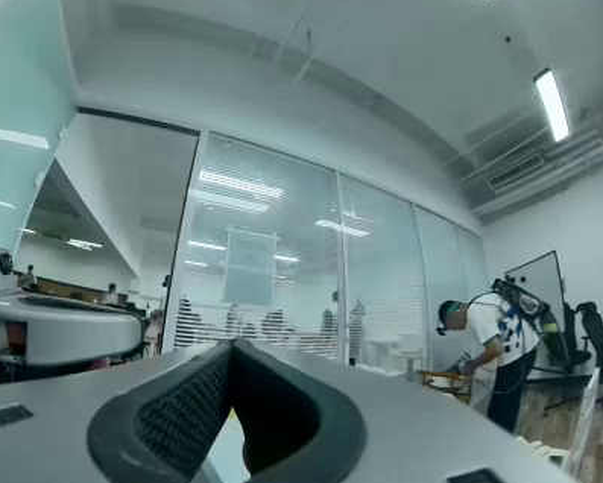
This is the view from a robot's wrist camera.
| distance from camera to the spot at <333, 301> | 1.59 meters |
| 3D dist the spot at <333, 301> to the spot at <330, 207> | 0.68 meters |
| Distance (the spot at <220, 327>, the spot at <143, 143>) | 1.59 meters |
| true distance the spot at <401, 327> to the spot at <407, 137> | 2.34 meters |
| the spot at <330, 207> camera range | 1.78 meters |
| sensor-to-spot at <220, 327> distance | 1.14 meters |
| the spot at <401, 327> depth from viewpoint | 1.89 meters |
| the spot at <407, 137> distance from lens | 2.91 meters |
